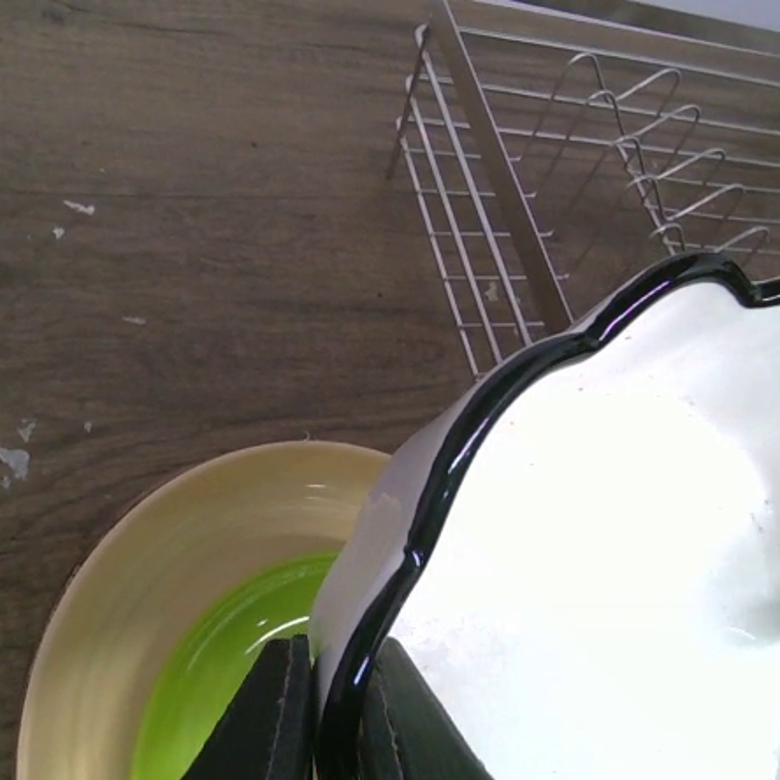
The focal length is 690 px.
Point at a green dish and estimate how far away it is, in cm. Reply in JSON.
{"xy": [266, 606], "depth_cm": 23.7}
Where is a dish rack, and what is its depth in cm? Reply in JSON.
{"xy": [606, 150], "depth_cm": 49.7}
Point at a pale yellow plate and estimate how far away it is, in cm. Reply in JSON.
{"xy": [255, 508], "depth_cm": 25.6}
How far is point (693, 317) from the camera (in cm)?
10.5
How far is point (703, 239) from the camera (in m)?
0.502
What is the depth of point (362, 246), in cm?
39.2
